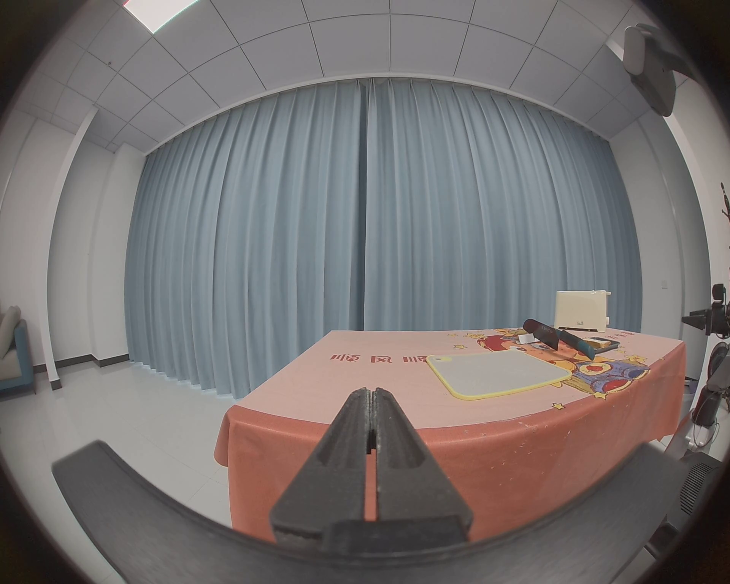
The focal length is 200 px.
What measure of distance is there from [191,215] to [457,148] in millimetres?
2340

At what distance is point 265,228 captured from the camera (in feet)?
4.42

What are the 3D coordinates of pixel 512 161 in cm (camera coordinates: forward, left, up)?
(115.8, -117.5, 102.2)

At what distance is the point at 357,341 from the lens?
0.60 meters

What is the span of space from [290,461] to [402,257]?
3.883 feet

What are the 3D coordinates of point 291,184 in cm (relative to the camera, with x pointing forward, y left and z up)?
(133.1, 54.6, 79.9)

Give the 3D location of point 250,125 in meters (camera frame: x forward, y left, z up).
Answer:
(1.373, 1.084, 1.566)

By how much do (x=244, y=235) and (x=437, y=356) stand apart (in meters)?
1.54

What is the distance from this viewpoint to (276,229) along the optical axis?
1.31 m

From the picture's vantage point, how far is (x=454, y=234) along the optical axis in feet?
3.98

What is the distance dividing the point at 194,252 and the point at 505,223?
2.47 metres

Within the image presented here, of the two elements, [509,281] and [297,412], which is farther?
[509,281]

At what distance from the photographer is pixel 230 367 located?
51.90 inches

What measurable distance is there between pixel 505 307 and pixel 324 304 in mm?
1229

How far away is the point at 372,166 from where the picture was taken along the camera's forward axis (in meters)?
1.24

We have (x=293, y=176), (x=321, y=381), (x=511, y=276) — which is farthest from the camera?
(x=293, y=176)

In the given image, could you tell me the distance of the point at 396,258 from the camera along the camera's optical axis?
1.24 meters

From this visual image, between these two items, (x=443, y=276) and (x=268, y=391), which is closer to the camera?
(x=268, y=391)

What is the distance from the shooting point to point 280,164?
4.293ft

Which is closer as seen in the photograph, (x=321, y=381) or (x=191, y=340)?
(x=321, y=381)

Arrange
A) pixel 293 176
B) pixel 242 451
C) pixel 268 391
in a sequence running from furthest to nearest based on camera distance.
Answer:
pixel 293 176
pixel 268 391
pixel 242 451

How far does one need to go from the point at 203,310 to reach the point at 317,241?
1.14 meters

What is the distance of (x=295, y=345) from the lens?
1.28 meters
